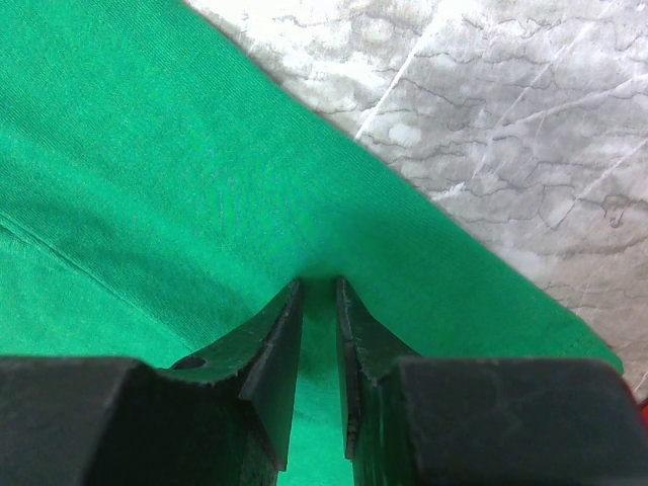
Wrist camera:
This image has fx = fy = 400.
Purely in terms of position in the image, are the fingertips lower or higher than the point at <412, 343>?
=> higher
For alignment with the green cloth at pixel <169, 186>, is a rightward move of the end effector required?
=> no
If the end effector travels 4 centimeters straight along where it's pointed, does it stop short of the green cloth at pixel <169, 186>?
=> no
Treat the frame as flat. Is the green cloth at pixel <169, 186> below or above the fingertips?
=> above
